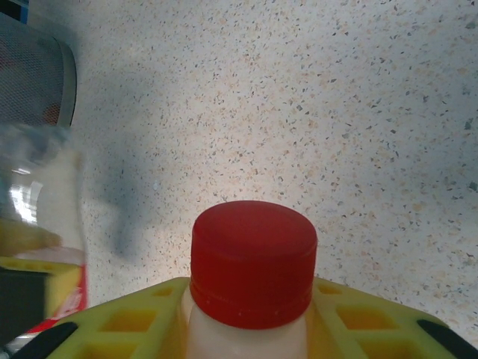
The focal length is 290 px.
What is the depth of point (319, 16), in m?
0.203
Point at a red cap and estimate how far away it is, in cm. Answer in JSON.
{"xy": [252, 250], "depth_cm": 6.6}
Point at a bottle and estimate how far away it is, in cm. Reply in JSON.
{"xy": [42, 239], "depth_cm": 25.2}
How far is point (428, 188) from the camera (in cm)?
15.7
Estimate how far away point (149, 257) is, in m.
0.295
